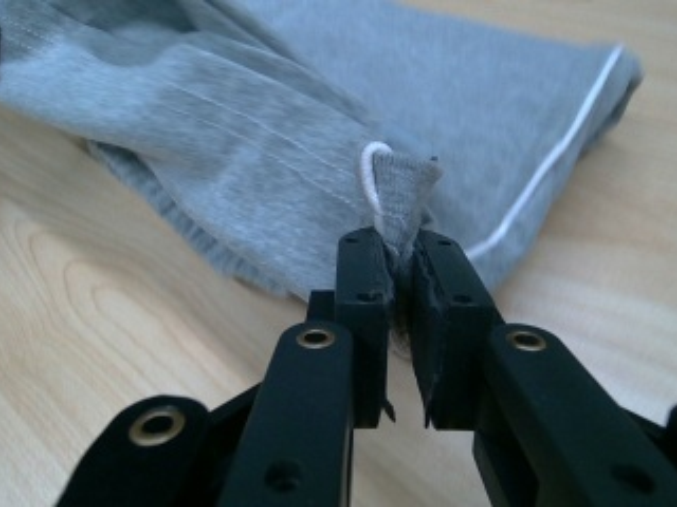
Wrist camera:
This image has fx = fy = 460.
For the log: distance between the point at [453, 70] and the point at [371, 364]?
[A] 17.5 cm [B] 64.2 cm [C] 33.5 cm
A
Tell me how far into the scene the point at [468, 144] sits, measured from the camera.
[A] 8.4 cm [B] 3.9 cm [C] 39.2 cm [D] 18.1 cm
D
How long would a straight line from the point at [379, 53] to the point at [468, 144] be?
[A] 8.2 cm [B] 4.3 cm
A
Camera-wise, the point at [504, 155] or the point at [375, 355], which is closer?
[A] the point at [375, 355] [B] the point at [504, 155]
A
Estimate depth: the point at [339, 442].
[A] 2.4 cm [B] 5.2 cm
B
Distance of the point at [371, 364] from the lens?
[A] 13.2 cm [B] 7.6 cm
B
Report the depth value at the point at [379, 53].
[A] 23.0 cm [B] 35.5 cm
A
